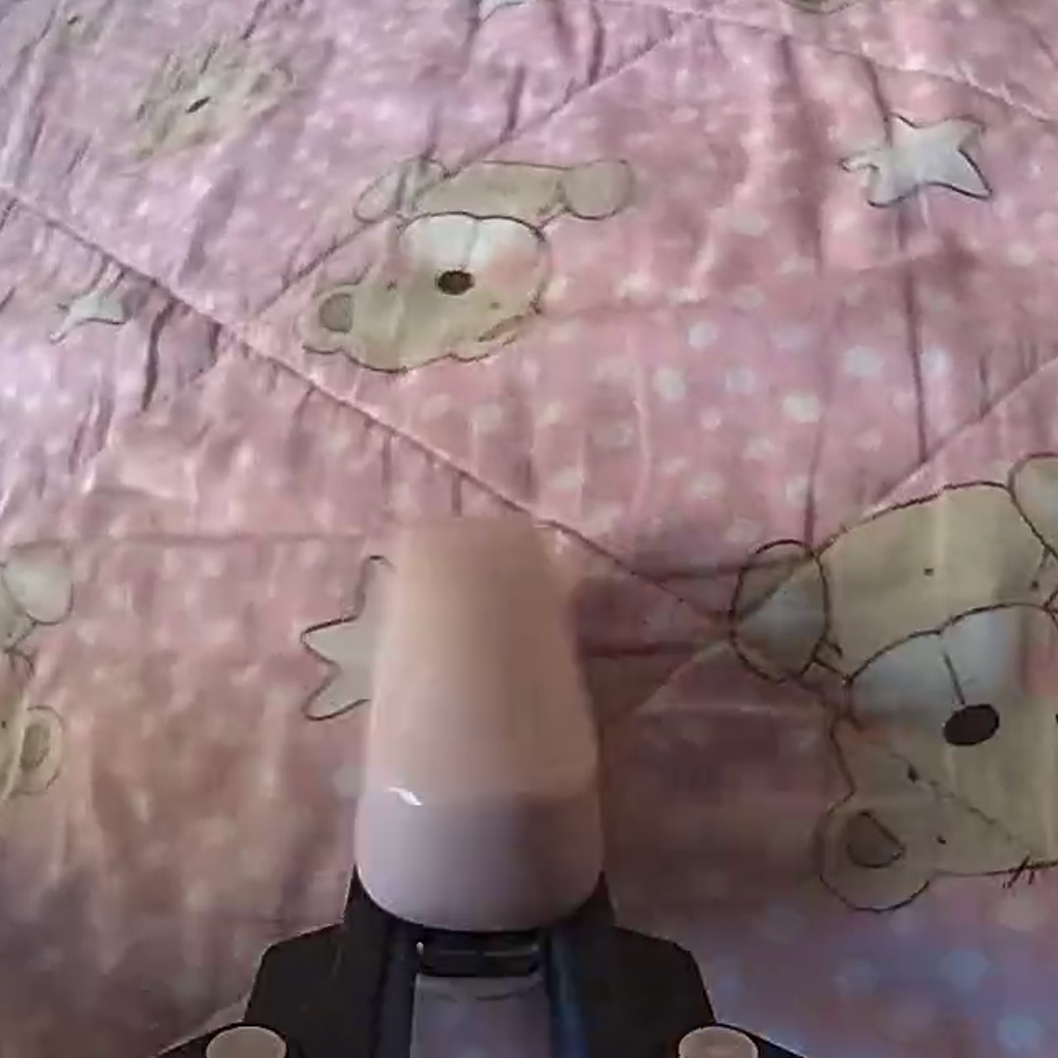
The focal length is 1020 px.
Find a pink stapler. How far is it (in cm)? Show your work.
Position in the image: (478, 729)
Edge pixels: (366, 724), (595, 724)
Apparent span = 595 - 366 = 229 px
Real span: about 2.4 cm
Distance = focal length * real span / apparent span = 1020 * 2.4 / 229 = 10.7 cm
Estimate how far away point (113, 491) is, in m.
0.193
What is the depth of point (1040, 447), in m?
0.128
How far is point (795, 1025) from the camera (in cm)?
11.0
